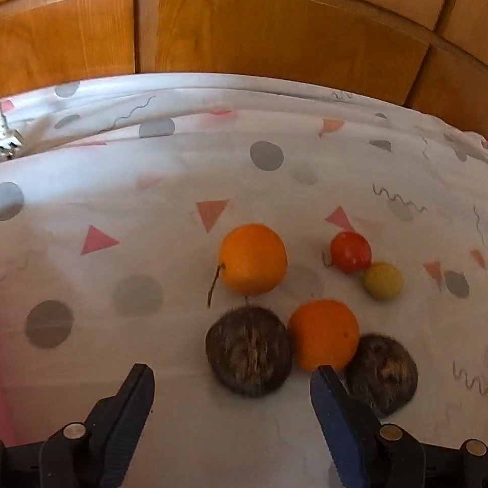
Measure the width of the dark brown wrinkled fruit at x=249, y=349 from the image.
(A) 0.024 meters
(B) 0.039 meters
B
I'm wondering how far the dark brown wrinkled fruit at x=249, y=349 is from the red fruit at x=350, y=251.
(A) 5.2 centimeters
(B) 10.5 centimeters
B
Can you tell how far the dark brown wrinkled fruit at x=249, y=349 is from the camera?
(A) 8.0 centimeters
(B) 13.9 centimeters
B
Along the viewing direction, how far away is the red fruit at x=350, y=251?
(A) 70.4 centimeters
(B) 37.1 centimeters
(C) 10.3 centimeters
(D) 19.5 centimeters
D
